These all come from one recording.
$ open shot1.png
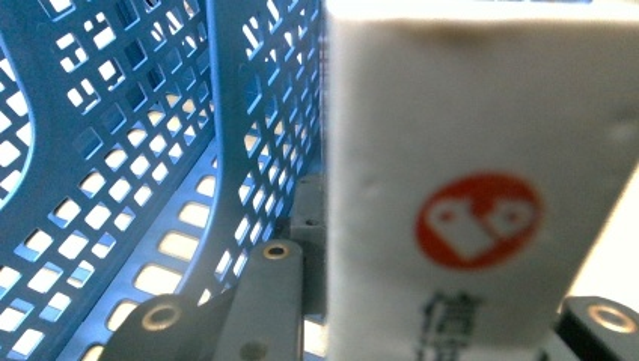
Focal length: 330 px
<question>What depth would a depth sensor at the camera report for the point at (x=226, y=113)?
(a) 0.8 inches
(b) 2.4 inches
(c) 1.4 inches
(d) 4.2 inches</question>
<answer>d</answer>
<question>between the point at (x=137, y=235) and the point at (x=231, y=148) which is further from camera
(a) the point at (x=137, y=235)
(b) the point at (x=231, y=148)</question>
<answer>a</answer>
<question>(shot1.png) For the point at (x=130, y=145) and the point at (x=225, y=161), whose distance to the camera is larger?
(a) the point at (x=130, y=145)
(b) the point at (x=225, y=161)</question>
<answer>a</answer>
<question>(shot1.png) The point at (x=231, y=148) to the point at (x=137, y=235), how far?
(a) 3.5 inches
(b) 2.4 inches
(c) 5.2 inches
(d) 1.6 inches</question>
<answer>c</answer>
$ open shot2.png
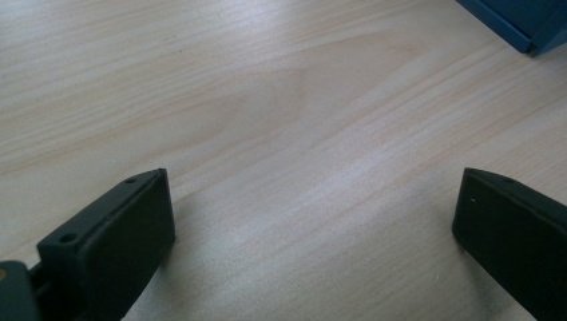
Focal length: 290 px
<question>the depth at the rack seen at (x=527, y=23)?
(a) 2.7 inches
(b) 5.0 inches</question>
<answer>b</answer>
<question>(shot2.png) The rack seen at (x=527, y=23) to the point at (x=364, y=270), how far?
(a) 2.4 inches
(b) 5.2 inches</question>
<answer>b</answer>
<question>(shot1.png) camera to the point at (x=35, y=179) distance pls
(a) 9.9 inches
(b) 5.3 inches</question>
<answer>b</answer>
